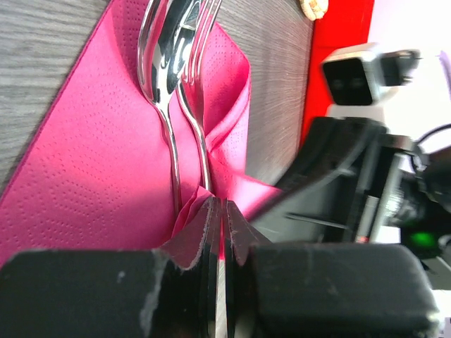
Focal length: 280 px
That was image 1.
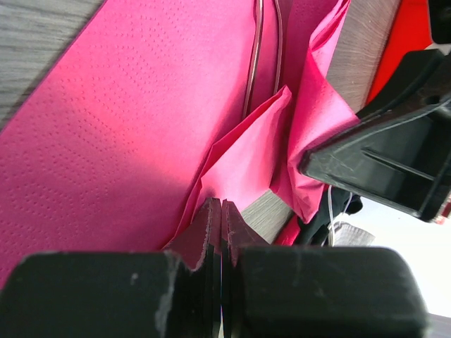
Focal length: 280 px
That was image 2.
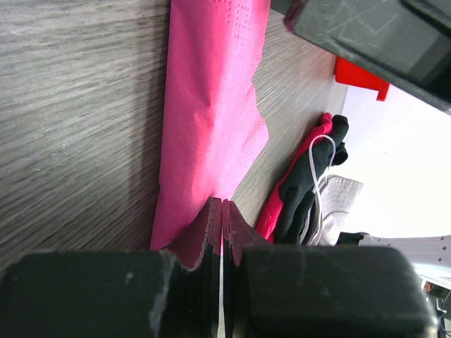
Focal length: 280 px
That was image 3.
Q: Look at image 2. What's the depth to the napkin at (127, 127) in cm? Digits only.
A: 9.5
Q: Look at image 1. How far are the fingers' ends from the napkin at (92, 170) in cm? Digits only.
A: 7.3
